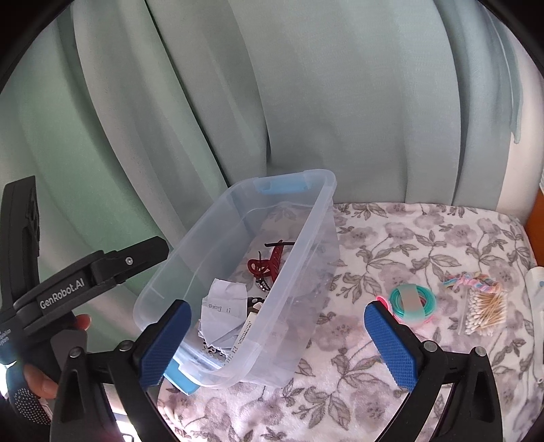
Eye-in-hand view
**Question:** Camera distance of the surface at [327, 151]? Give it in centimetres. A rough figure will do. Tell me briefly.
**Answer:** The surface at [327, 151] appears at a camera distance of 36 cm.

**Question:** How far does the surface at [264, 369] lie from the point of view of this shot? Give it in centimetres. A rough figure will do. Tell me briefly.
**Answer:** The depth of the surface at [264, 369] is 18 cm.

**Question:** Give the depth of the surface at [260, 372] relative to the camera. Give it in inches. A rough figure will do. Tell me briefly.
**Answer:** The range from the camera to the surface at [260, 372] is 7 in.

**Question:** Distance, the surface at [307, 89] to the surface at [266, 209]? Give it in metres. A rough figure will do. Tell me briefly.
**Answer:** The surface at [307, 89] and the surface at [266, 209] are 0.23 m apart.

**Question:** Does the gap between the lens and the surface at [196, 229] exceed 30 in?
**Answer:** No.

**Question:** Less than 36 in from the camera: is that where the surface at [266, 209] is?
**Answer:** Yes.

